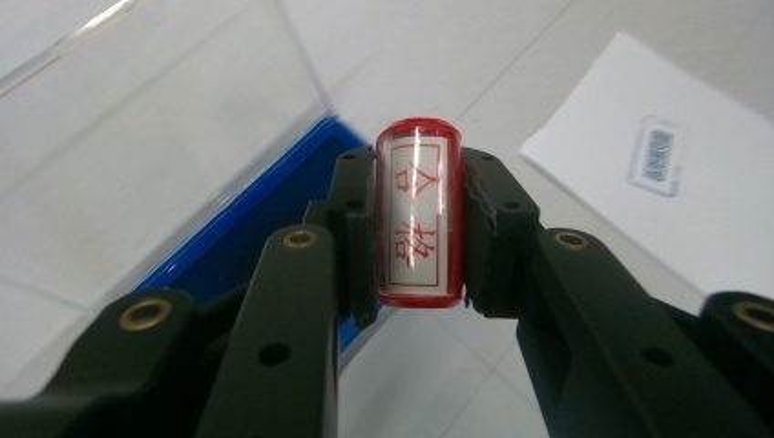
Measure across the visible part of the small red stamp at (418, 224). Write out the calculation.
True span ≈ 4.8 cm
Opposite edges: (418, 119), (418, 307)
Span in pixels = 307 - 119 = 188 px
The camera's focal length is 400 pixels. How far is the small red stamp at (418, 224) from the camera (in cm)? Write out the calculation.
Distance from the camera = focal length × true span / span in pixels = 400 × 4.8 / 188 = 10.2 cm
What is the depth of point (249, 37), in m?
0.23
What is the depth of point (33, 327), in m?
0.18
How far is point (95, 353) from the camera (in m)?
0.05
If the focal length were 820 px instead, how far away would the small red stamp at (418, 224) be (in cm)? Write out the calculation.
Distance from the camera = focal length × true span / span in pixels = 820 × 4.8 / 188 = 20.9 cm
